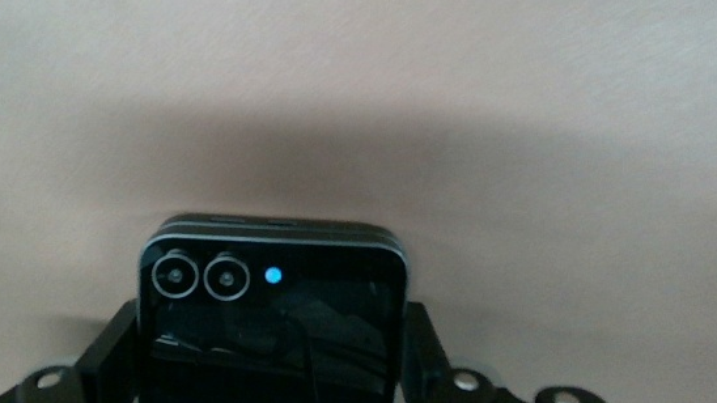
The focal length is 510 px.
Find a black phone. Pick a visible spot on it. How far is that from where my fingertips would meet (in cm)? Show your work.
Where the fingertips would meet: at (277, 322), depth ≈ 16.4 cm
Black phone: at (271, 318), depth ≈ 13.5 cm
Ahead = object depth - fingertip depth = 13.5 - 16.4 = -2.9 cm
Right of the fingertips ≈ 0.0 cm
Down from the fingertips ≈ -1.2 cm
Total distance = √(ahead² + right² + down²) = √((-2.9)² + 0.0² + (-1.2)²) = 3.1 cm
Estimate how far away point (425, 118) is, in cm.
14.6
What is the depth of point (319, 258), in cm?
13.3
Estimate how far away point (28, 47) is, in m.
0.14
